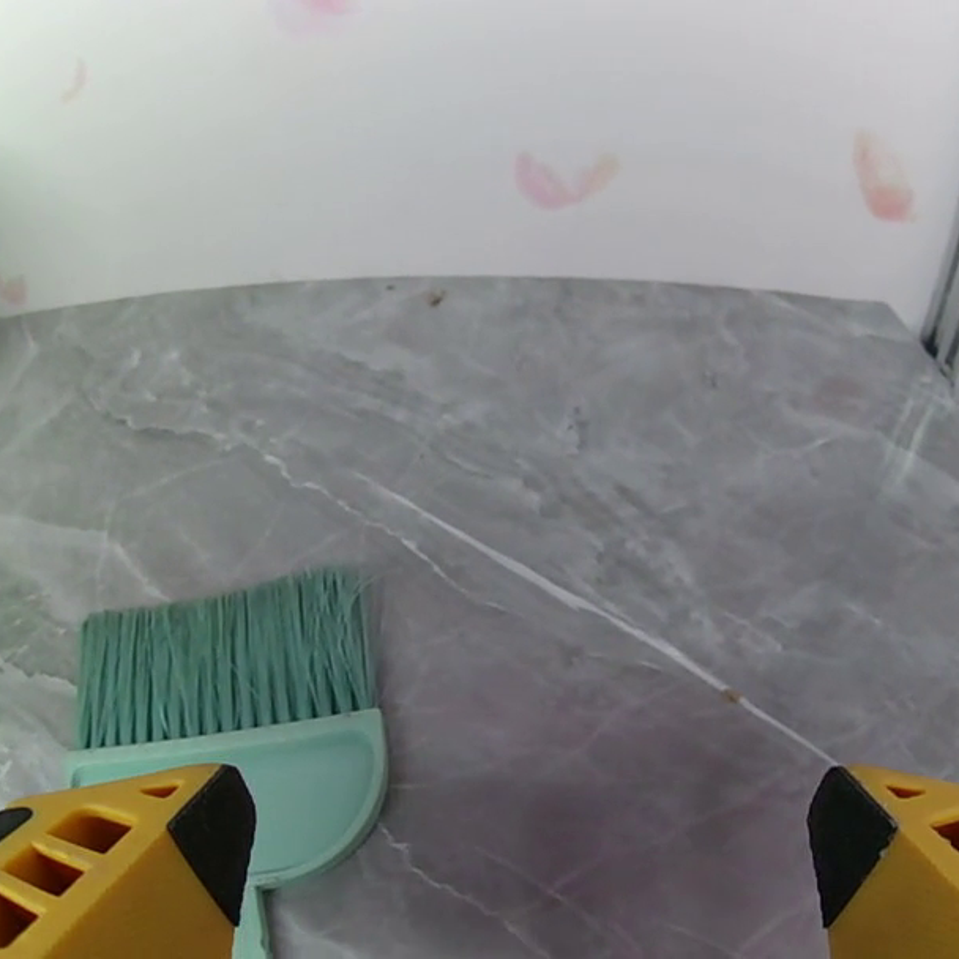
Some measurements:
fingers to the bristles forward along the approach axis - 10.6 centimeters
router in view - NO
